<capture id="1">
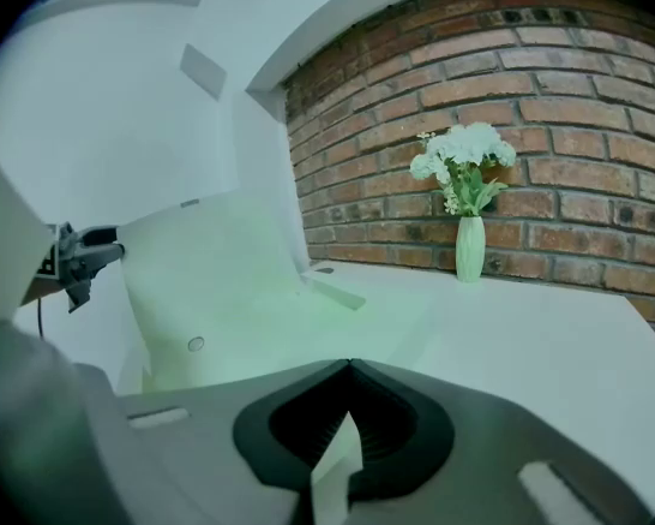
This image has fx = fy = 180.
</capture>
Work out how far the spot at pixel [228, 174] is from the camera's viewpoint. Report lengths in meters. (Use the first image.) 0.525 metres.
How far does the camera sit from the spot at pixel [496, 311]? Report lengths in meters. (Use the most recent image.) 0.194 metres.
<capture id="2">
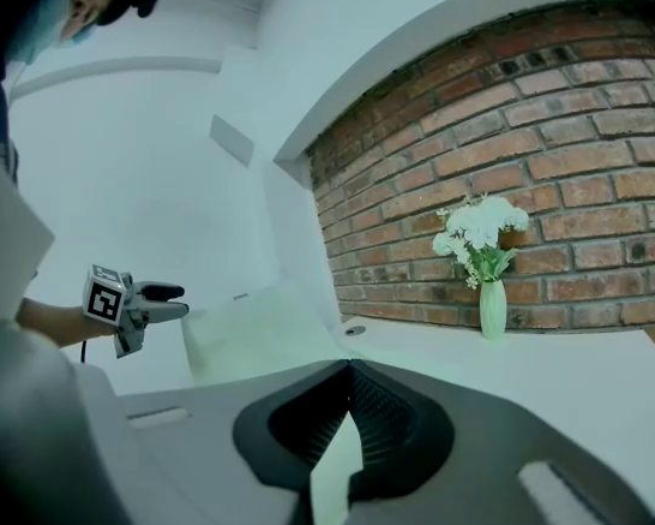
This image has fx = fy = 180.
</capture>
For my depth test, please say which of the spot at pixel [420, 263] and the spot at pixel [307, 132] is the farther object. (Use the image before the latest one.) The spot at pixel [307, 132].
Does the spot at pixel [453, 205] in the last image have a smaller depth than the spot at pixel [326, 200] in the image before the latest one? Yes.
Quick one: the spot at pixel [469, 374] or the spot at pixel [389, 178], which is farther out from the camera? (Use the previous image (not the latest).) The spot at pixel [389, 178].
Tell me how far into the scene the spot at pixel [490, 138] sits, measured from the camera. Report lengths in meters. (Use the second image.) 0.237 metres.
